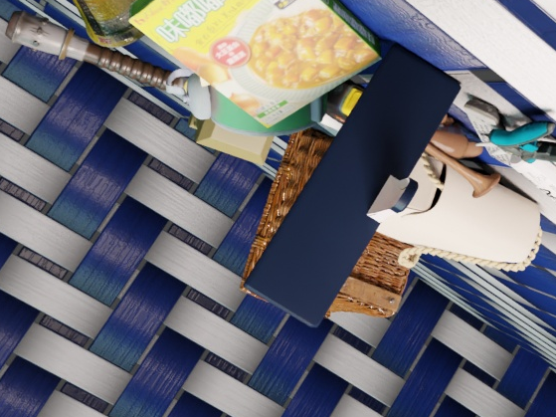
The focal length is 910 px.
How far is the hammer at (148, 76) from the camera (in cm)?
111.3
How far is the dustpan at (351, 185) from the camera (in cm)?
77.4
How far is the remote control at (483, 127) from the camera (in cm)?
82.7
